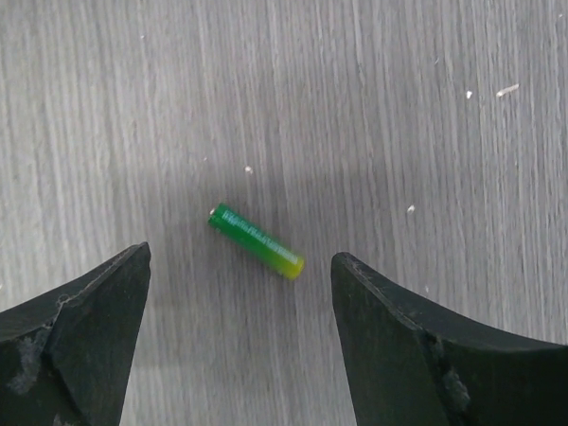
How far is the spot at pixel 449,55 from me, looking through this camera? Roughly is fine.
Depth: 18 centimeters.

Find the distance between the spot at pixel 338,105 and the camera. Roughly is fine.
18 centimeters from the camera.

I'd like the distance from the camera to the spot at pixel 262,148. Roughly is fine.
17 centimeters, roughly.

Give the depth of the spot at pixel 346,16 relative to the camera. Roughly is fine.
I'd say 18 centimeters.

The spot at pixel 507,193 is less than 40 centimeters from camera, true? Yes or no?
Yes.

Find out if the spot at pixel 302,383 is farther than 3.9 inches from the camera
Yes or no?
Yes.

